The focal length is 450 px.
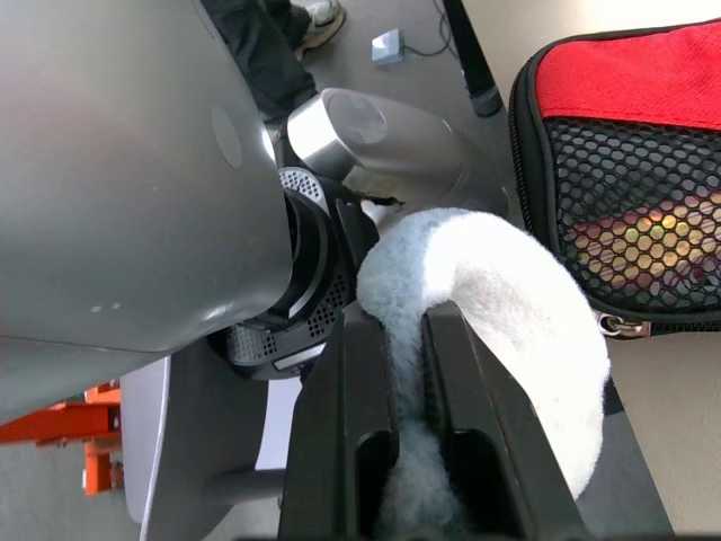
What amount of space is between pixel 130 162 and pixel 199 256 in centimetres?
2.9

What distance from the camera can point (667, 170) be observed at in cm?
17.2

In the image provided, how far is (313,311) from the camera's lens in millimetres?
254

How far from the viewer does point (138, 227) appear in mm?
90

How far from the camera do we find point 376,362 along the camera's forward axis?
7.2cm

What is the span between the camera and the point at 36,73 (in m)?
0.080

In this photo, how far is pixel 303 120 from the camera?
1.103ft

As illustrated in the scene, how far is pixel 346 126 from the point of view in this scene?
33.1cm

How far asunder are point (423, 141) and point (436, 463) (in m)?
0.346

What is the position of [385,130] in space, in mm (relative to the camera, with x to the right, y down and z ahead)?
(24, -111, 350)

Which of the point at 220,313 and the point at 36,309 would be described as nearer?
the point at 36,309

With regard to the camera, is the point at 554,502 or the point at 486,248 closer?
the point at 554,502

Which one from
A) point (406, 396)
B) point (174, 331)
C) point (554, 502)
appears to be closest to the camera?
point (554, 502)

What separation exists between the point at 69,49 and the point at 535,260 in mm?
107

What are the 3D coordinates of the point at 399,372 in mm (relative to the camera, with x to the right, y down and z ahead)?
(8, 18, 79)

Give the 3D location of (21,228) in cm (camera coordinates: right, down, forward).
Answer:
(-5.5, -0.7, 7.3)

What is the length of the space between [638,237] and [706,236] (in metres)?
0.022

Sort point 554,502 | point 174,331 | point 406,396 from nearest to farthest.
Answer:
point 554,502, point 406,396, point 174,331

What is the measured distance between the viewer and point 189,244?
105mm

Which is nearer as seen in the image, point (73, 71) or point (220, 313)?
point (73, 71)

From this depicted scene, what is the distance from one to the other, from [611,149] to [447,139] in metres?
0.235

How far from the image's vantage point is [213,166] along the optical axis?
0.114 m

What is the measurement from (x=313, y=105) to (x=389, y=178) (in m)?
0.084
